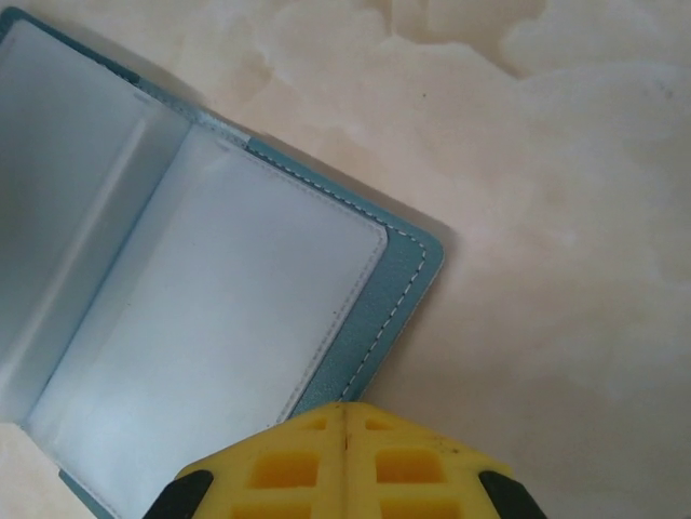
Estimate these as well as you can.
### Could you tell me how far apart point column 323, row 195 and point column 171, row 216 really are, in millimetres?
41

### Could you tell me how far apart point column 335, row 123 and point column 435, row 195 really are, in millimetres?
32

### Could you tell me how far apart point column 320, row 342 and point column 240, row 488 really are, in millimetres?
42

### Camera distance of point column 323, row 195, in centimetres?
10.3

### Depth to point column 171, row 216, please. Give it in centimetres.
11.1

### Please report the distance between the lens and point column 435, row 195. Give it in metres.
0.101

